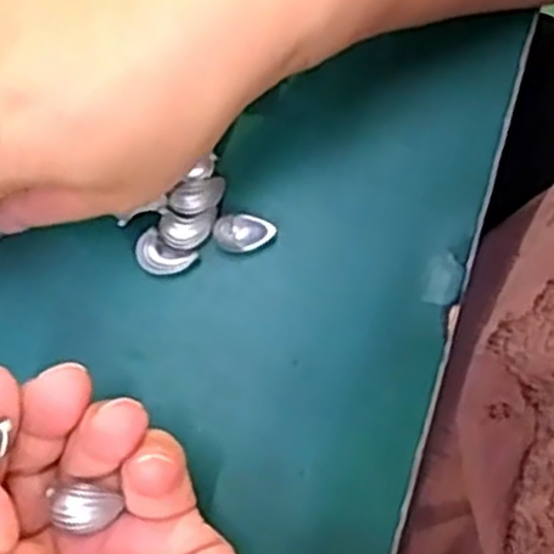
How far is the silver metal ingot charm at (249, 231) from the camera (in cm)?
29.0
